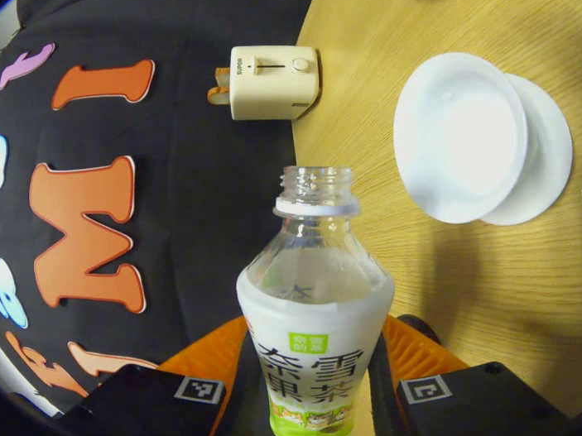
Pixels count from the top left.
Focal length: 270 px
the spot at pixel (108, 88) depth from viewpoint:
0.411 meters.
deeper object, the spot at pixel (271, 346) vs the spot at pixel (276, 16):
The spot at pixel (276, 16).
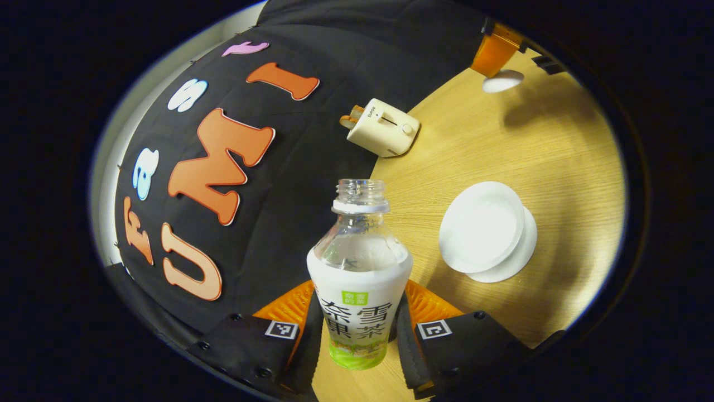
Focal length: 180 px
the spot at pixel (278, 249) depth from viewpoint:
0.521 meters.
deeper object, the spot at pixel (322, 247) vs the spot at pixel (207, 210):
The spot at pixel (207, 210).
